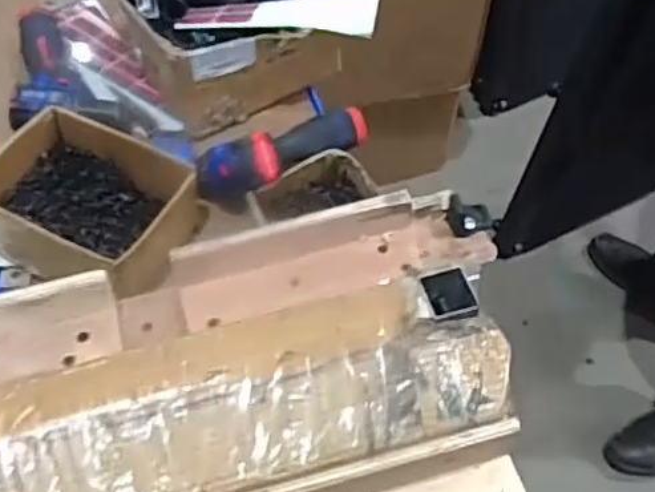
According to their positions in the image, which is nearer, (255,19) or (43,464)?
(43,464)

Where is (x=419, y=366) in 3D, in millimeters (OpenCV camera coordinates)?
(69, 90, 578)

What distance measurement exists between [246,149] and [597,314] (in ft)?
3.159

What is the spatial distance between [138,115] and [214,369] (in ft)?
1.829

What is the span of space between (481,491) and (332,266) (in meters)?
0.207

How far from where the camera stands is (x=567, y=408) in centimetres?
153.3

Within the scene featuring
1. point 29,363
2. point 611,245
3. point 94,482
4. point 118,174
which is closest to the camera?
point 94,482

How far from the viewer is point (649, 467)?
4.478 feet

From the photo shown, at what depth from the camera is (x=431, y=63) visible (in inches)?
58.13

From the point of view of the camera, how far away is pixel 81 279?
22.94 inches

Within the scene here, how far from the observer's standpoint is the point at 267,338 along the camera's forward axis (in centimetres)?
57.9

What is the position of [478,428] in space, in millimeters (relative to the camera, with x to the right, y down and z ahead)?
(113, 134, 570)

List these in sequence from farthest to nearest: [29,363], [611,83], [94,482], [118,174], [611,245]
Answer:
1. [611,245]
2. [611,83]
3. [118,174]
4. [29,363]
5. [94,482]

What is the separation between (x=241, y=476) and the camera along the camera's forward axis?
21.27 inches

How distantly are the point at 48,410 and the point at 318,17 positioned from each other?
1.962ft

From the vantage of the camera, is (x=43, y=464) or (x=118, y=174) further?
(x=118, y=174)

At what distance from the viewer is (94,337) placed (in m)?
0.590

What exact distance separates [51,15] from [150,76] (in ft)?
0.608

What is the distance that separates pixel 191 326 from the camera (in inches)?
23.30

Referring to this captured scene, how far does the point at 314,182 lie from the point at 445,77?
69.6 centimetres

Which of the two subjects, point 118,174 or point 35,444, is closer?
point 35,444

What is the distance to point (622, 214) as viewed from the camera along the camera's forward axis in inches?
66.61

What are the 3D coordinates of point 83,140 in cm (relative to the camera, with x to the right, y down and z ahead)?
(-28.0, -12.2, 89.4)
